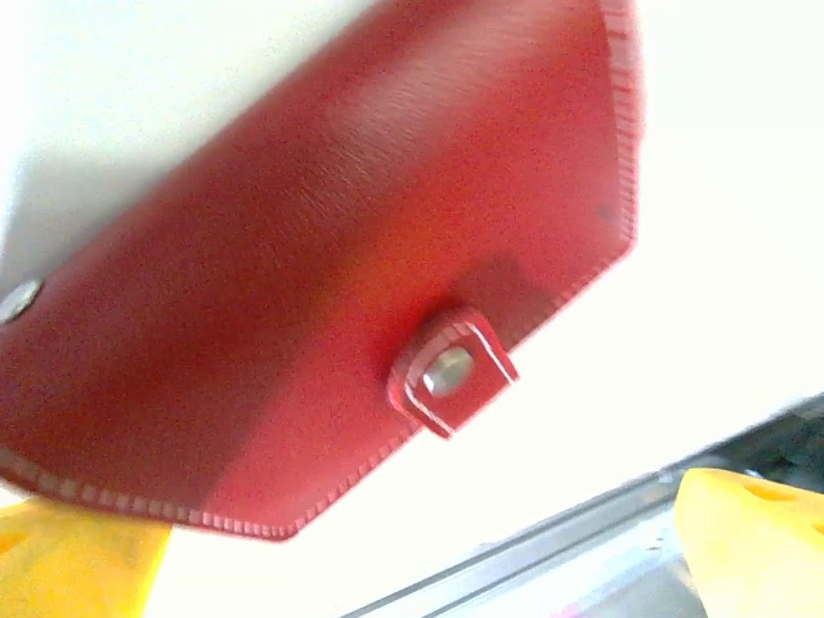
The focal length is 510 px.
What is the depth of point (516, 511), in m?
0.198
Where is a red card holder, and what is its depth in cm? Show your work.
Location: (318, 295)
Edge pixels: (72, 501), (634, 37)
Size in the image = √((634 − 72)² + (501 − 37)²) = 729 px
True size ≈ 13.2 cm
Depth = focal length × true size ÷ size in the image = 510 × 13.2 ÷ 729 = 9.2 cm
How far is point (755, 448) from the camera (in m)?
0.311
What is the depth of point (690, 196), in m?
0.141
